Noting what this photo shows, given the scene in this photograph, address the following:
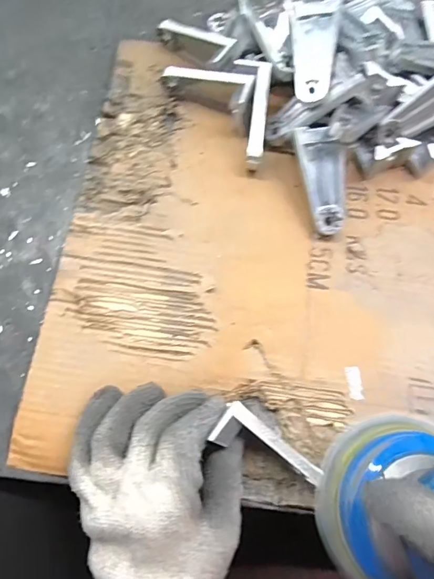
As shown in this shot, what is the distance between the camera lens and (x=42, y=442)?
308 millimetres

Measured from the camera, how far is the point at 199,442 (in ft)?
0.89

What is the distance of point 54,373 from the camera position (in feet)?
1.07

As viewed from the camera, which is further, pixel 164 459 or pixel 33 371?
pixel 33 371

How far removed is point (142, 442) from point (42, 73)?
0.39m

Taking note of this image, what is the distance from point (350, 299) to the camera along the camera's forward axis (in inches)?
13.99

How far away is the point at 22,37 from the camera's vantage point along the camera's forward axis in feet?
1.46

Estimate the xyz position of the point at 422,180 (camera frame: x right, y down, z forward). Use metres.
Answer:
(0.194, -0.103, 0.395)

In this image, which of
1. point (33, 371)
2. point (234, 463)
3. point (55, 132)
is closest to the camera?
point (234, 463)

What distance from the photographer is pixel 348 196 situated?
38.8cm

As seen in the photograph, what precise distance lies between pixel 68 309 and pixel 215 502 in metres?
0.19

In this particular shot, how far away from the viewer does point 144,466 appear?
0.26 metres

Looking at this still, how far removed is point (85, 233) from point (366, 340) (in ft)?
0.84

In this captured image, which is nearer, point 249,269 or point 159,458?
point 159,458

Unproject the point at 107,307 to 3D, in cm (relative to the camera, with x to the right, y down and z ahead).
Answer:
(-9.0, 1.5, 34.7)

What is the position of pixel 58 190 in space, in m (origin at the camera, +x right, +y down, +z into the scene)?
(-0.147, -0.091, 0.388)

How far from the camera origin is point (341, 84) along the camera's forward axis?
36.4 cm

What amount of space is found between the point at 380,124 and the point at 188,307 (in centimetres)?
24.1

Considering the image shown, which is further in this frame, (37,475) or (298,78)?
(298,78)

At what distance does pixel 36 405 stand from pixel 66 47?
0.37 metres

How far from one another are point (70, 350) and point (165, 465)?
0.13 meters

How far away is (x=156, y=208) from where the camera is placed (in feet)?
1.24

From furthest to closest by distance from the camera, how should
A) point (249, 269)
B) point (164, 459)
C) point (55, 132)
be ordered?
point (55, 132), point (249, 269), point (164, 459)
